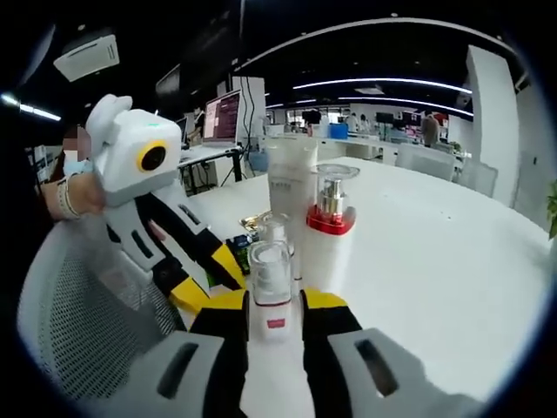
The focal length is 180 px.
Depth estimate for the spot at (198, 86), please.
61.9 cm.
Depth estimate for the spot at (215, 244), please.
15.4 cm.
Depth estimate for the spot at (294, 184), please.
16.4 cm.
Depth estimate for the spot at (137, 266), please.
9.9 cm.
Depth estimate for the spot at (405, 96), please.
350.0 cm.
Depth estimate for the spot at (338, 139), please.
254.0 cm.
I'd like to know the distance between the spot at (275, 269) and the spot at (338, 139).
282.0 cm.
